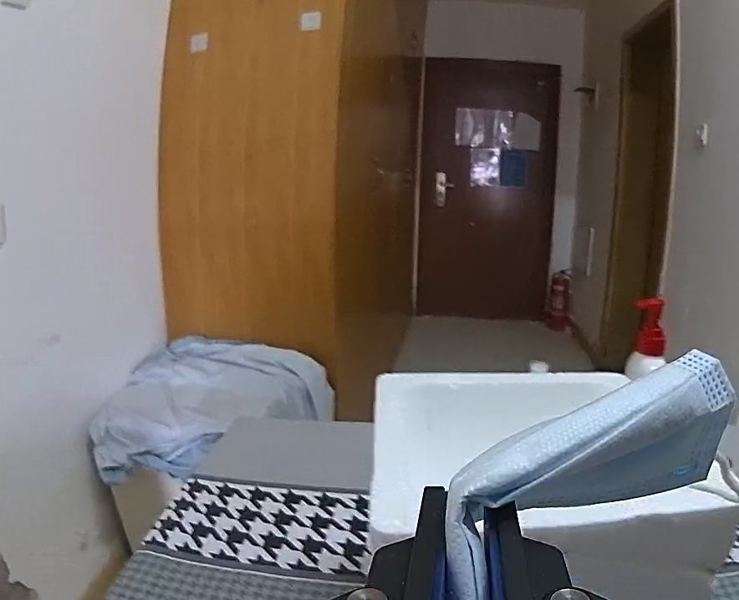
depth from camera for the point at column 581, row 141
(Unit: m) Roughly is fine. 3.5 m.
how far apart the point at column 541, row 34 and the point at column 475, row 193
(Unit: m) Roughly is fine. 1.4 m.
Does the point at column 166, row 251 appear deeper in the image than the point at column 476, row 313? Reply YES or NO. NO.
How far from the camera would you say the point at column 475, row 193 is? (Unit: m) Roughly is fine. 3.8 m.
